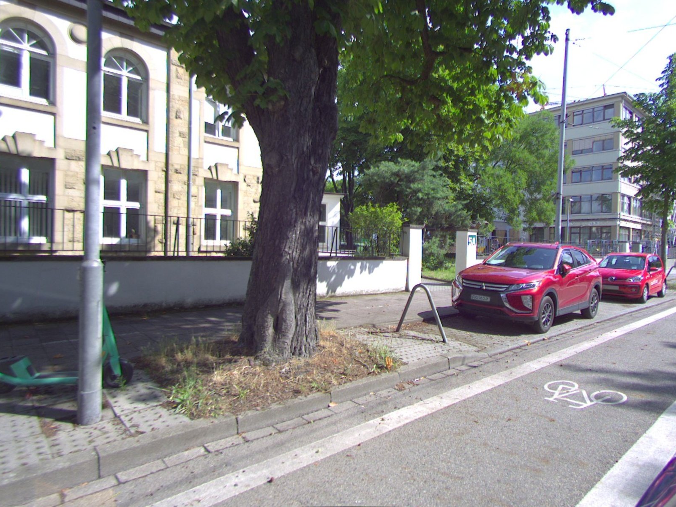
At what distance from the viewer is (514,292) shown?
7.39 m

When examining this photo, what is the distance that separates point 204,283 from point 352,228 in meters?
5.52

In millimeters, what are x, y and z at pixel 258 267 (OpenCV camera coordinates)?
(-895, 155, 4804)

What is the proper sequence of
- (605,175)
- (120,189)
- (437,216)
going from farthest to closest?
(605,175) → (437,216) → (120,189)

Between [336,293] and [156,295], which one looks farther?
[336,293]

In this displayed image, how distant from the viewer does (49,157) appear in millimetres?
11849

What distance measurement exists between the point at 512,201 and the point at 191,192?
70.8ft

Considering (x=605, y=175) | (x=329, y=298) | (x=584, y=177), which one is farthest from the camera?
(x=584, y=177)

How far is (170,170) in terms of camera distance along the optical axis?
1381 cm

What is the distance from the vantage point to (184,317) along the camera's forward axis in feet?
24.7

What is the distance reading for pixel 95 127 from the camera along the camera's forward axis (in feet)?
11.3

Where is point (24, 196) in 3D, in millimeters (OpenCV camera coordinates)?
(-8530, -1508, 11694)

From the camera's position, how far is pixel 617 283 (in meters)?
12.7

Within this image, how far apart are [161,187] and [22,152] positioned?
360 cm

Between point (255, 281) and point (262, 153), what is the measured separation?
1.39 metres

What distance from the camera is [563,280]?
801 cm

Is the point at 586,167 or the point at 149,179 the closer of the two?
the point at 149,179

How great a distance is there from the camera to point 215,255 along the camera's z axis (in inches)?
340

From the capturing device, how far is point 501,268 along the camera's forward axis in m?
8.03

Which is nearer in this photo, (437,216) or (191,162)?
(191,162)

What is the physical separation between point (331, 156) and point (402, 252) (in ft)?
25.4

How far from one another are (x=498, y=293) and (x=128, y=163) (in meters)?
11.3

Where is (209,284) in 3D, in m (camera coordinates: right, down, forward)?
(-2.56, 0.60, 8.51)
